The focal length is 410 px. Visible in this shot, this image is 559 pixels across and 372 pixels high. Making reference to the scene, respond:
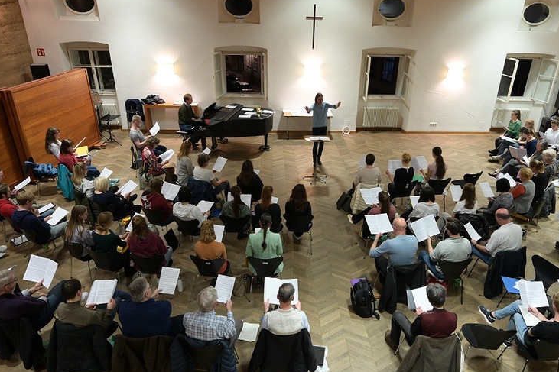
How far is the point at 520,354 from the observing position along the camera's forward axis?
4083 millimetres

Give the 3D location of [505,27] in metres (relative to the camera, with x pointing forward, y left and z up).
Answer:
(11.15, -6.33, 4.44)

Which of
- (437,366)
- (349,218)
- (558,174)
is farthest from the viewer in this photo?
(558,174)

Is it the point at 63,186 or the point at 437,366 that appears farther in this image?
the point at 63,186

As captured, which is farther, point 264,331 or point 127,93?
point 127,93

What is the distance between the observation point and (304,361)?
4059 mm

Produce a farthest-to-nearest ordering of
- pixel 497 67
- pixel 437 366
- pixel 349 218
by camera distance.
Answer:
1. pixel 497 67
2. pixel 349 218
3. pixel 437 366

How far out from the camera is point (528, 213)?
6757 millimetres

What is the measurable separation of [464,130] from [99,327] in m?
11.7

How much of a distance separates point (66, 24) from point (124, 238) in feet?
27.0

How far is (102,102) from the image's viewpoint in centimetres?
1244

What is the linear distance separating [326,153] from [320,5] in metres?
3.99

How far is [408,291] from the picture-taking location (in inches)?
174

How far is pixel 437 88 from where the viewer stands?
39.1 ft

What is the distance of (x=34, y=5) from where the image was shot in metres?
11.0

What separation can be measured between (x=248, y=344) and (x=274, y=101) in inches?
335

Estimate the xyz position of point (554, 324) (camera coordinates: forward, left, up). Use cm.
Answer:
(360, -255, -129)

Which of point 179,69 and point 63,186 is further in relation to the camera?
point 179,69

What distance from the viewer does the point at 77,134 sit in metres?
10.5

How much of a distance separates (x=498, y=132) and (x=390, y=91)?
12.1 ft

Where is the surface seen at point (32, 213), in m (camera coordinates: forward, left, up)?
(5.89, 3.40, -0.39)

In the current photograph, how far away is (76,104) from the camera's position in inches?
410

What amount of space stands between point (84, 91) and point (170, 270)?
26.6ft
